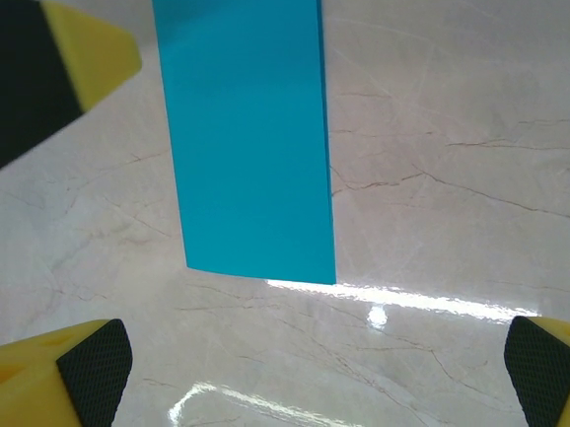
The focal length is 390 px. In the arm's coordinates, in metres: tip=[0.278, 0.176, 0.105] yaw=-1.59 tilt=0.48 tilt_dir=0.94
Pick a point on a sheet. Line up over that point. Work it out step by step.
Sheet: pixel (247, 110)
Where the gripper would land: (397, 231)
Offset right in the image ≈ -0.078 m
Offset up in the image ≈ 0.057 m
Image right, in the arm's axes = (cos(yaw), sin(yaw)) = (cos(-1.59), sin(-1.59)) = (-0.019, -1.000)
Image up, in the arm's axes = (-sin(yaw), cos(yaw)) = (1.000, -0.019)
Move = offset right · image right + offset up · image up = -0.078 · (-0.019, -1.000) + 0.057 · (1.000, -0.019) = (0.058, 0.077) m
Goal = tip + move = (0.278, 0.176) + (0.058, 0.077) = (0.336, 0.253) m
Distance to move = √(0.058² + 0.077²) = 0.096 m
Lined up before moving (within 0.02 m)? 0.096 ≥ 0.02, so no
